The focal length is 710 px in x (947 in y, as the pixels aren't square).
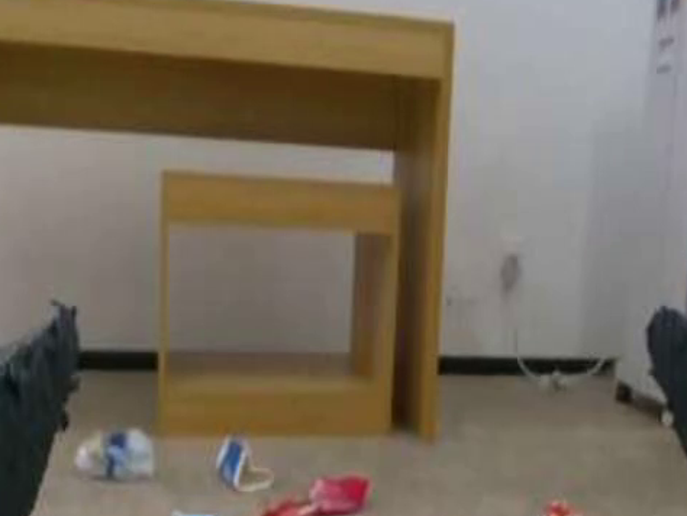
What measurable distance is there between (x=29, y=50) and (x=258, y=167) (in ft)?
2.451

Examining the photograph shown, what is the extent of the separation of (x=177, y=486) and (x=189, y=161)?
103.4 centimetres

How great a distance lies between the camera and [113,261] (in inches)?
85.20

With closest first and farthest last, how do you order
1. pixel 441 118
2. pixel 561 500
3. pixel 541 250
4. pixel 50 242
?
pixel 561 500 < pixel 441 118 < pixel 50 242 < pixel 541 250

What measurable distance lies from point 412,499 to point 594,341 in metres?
1.391

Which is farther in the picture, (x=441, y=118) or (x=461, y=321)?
(x=461, y=321)

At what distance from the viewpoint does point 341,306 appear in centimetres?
233.3

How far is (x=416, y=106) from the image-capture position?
1859 millimetres

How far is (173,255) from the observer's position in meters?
2.200

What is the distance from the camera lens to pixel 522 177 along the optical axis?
2457 millimetres

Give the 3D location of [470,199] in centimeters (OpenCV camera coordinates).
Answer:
(42.5, -14.5, 241.8)

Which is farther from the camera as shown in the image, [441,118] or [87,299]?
[87,299]

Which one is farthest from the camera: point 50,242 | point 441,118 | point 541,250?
point 541,250

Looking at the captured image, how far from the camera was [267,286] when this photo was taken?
7.451 feet

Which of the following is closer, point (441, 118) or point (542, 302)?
point (441, 118)

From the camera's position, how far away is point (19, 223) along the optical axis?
209.5 cm

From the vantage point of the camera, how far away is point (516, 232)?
2.461 m

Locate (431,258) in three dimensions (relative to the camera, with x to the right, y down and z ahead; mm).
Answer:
(210, 4, 1724)

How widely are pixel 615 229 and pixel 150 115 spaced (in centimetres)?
164.0

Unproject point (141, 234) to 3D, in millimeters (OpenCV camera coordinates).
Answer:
(-641, -54, 2184)

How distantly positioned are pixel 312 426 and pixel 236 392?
0.197 m

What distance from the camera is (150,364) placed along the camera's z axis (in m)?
2.185

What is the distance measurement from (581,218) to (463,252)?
449 millimetres
